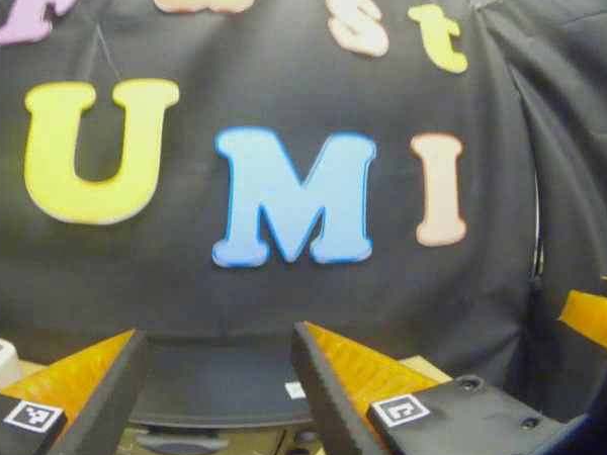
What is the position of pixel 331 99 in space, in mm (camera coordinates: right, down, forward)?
(61, -253, 537)

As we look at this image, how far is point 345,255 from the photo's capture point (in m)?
0.575

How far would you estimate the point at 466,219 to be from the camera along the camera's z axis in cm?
66.3

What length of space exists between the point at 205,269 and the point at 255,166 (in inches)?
8.05

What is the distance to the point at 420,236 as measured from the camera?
0.629 meters

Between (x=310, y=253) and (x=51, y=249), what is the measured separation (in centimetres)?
44.0

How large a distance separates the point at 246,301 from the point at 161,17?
0.585 metres

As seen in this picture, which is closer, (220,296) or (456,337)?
(220,296)

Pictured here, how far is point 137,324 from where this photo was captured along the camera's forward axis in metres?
0.475

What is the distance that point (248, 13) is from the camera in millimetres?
458

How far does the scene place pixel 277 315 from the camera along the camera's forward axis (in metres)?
0.554

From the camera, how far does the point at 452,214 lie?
0.644m

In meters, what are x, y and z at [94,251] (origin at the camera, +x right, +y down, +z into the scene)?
(-0.327, 0.052, 0.437)

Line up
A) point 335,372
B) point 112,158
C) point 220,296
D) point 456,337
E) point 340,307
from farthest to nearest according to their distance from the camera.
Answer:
point 456,337, point 340,307, point 220,296, point 112,158, point 335,372

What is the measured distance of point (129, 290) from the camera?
1.527ft

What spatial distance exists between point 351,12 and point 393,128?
289 millimetres

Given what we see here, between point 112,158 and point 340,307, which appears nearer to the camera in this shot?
point 112,158

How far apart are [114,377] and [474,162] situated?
0.759 metres

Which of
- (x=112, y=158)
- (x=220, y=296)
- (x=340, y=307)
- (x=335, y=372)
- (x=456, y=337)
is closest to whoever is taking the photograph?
(x=335, y=372)

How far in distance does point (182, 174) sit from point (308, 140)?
8.64 inches

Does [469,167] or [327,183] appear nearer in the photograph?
[327,183]

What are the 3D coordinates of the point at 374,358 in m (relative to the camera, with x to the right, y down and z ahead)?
(0.032, 0.059, 0.119)

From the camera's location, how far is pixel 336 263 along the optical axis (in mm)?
575
